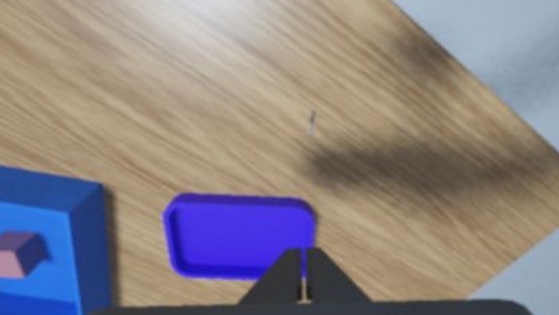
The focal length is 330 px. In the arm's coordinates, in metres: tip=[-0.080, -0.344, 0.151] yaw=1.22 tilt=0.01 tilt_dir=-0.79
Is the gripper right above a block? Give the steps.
Block: pixel (12, 254)
Going straight down, the gripper lands at: (301, 125)
Offset right in the image ≈ -0.308 m
Offset up in the image ≈ -0.121 m
Image right, in the arm's axes = (cos(yaw), sin(yaw)) = (cos(1.22), sin(1.22)) = (0.344, 0.939)
Image up, in the arm's axes = (-sin(yaw), cos(yaw)) = (-0.939, 0.344)
Move = offset right × image right + offset up × image up = -0.308 × (0.344, 0.939) + (-0.121) × (-0.939, 0.344) = (0.008, -0.331) m
New position = tip + move = (-0.080, -0.344) + (0.008, -0.331) = (-0.072, -0.675) m
Length of the move = √(0.008² + (-0.331)²) = 0.331 m
Lined up (within 0.02 m)? 0.331 ≥ 0.02, so no
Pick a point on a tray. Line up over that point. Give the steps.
Tray: pixel (234, 234)
Going straight down, the gripper lands at: (301, 125)
Offset right in the image ≈ -0.081 m
Offset up in the image ≈ -0.128 m
Image right, in the arm's axes = (cos(yaw), sin(yaw)) = (cos(1.22), sin(1.22)) = (0.344, 0.939)
Image up, in the arm's axes = (-sin(yaw), cos(yaw)) = (-0.939, 0.344)
Move = offset right × image right + offset up × image up = -0.081 × (0.344, 0.939) + (-0.128) × (-0.939, 0.344) = (0.092, -0.120) m
New position = tip + move = (-0.080, -0.344) + (0.092, -0.120) = (0.012, -0.464) m
Length of the move = √(0.092² + (-0.120)²) = 0.151 m
Lined up already (within 0.02 m)? 0.151 ≥ 0.02, so no
